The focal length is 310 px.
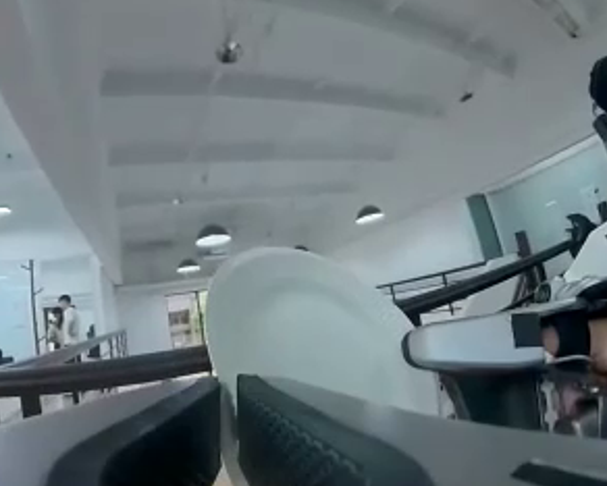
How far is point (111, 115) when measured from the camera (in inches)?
138.40

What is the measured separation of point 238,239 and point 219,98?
4.726 m

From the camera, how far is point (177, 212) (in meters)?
6.969

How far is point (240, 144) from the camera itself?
5.363 m

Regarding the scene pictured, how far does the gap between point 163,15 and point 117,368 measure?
3214 millimetres

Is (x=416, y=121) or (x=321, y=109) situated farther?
(x=416, y=121)

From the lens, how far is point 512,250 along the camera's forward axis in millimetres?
6639

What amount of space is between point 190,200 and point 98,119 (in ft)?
10.442

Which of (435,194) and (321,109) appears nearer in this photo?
(321,109)

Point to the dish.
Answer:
[298, 318]

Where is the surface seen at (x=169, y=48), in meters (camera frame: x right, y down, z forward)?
(-1.407, -2.174, 2.887)

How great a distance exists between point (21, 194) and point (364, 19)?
6.098 m

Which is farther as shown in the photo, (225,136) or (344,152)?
(344,152)

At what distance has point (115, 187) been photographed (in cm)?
528.8

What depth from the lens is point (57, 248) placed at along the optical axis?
476.2 centimetres

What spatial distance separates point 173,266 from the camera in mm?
7755

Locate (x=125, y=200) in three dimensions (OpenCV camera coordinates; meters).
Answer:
(-3.656, -0.866, 5.786)

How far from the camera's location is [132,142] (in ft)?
14.083
